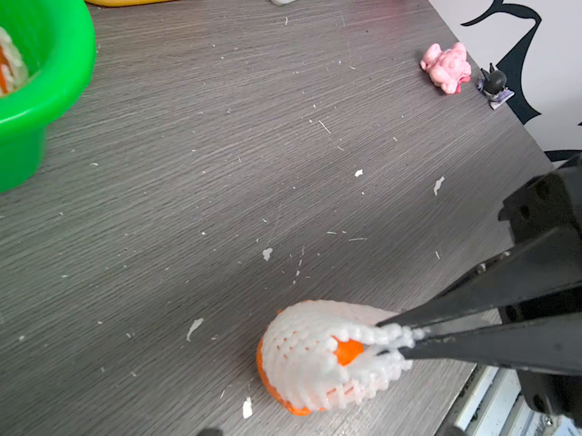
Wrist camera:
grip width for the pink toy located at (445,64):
2.8 inches
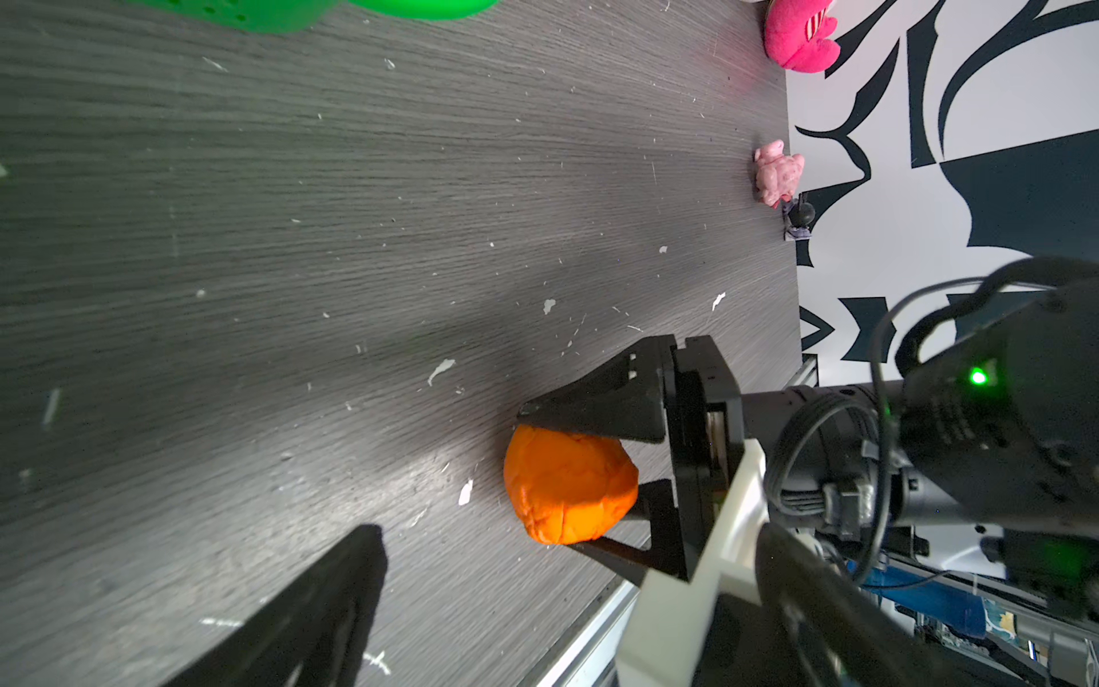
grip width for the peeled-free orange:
2.4 inches
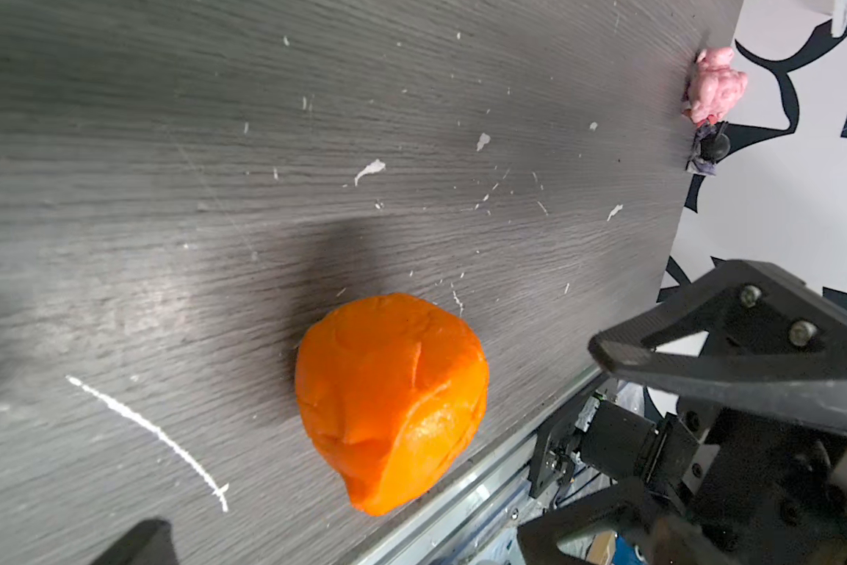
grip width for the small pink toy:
2.0 inches
